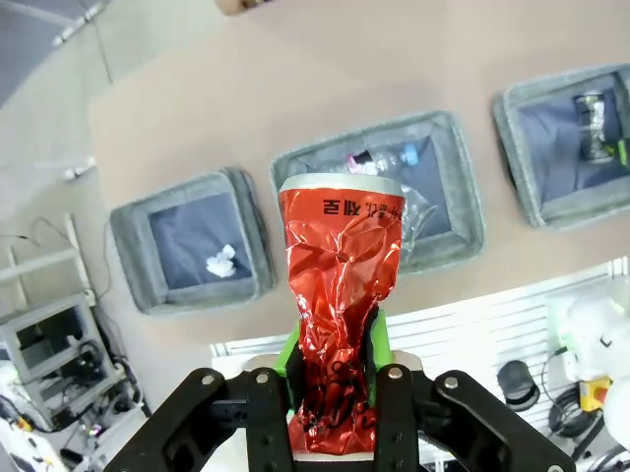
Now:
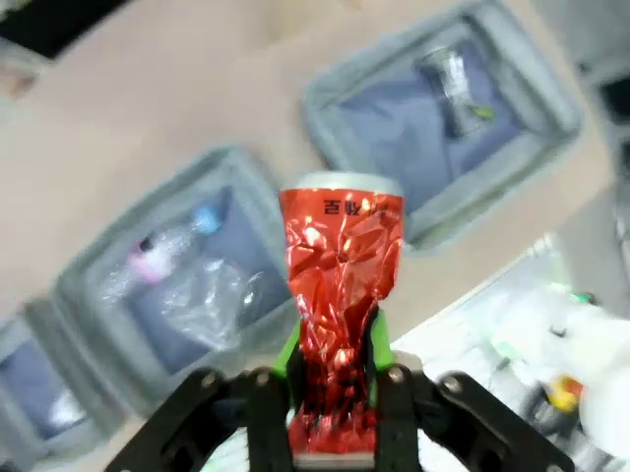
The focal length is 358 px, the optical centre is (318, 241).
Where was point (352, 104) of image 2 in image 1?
[526, 111]
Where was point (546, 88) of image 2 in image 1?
out of view
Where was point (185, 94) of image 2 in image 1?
[411, 60]
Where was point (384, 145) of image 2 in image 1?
[539, 147]
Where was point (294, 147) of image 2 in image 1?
[480, 126]
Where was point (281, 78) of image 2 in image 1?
[483, 74]
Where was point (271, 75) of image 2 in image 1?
[476, 70]
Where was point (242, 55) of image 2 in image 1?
[459, 48]
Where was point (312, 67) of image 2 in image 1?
[505, 75]
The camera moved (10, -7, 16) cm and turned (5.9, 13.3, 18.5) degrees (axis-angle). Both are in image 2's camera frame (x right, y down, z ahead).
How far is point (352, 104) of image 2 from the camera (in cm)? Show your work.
Match in image 1: (526, 111)
Lens distortion: too large to triangulate
Depth by eye ~ 40.2 cm
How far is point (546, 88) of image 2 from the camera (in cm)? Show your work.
Match in image 1: out of view, so can't triangulate
Depth by eye ~ 34.8 cm
